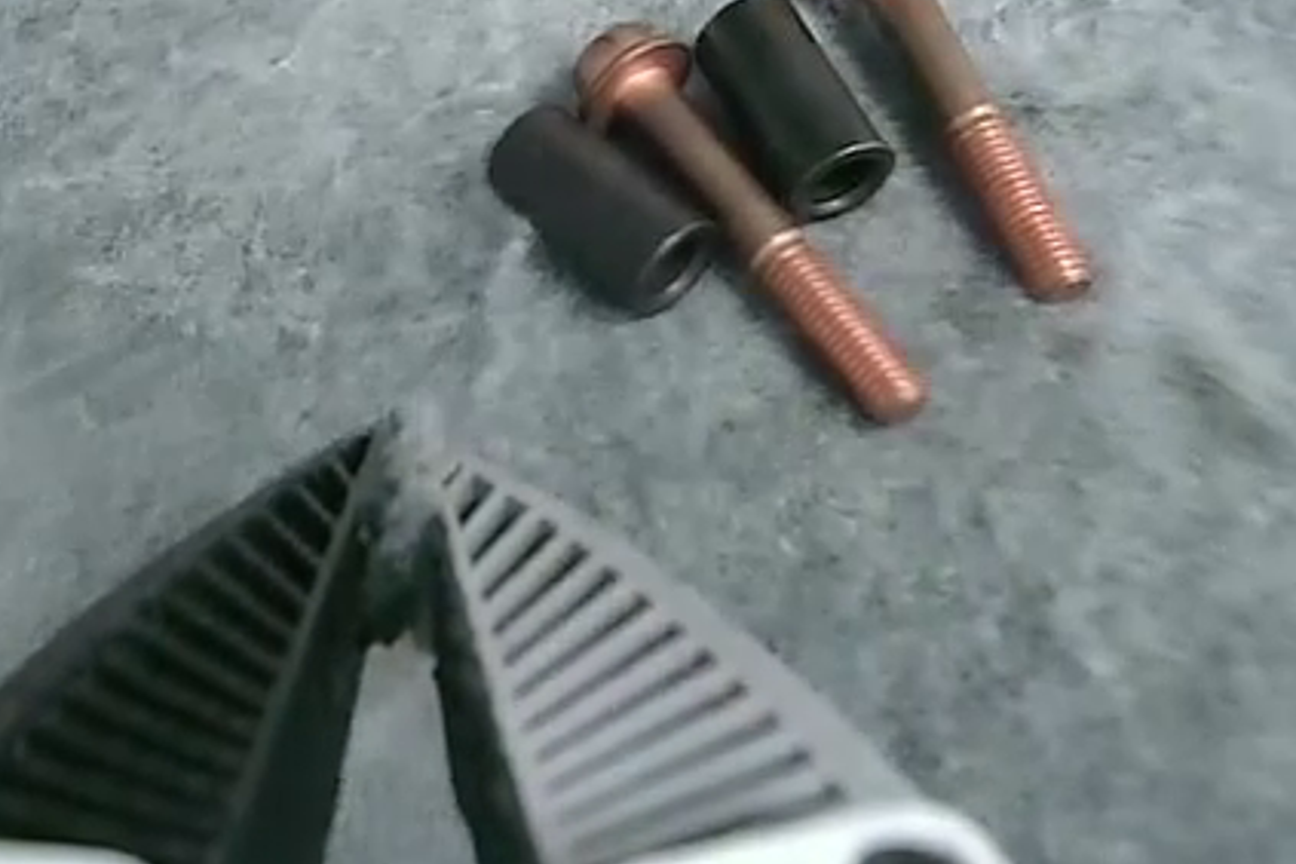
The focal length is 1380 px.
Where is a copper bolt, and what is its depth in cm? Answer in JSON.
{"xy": [632, 68], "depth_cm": 21.8}
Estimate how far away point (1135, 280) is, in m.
0.196
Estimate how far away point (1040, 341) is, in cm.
19.4
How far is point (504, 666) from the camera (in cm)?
9.6
